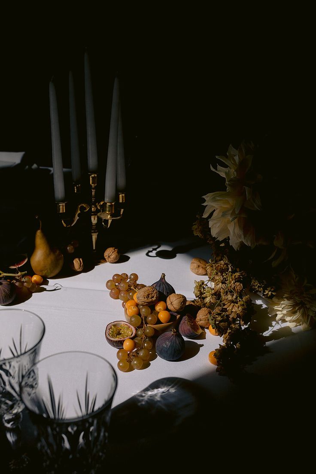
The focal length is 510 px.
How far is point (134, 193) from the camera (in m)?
1.374
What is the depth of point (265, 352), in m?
0.805
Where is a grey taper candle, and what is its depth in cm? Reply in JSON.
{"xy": [113, 147], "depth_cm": 93.3}
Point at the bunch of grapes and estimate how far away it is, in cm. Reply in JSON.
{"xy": [137, 320], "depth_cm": 81.4}
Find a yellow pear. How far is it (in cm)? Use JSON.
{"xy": [45, 256], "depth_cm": 94.8}
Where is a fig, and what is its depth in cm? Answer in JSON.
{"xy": [170, 345], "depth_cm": 77.2}
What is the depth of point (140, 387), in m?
0.739
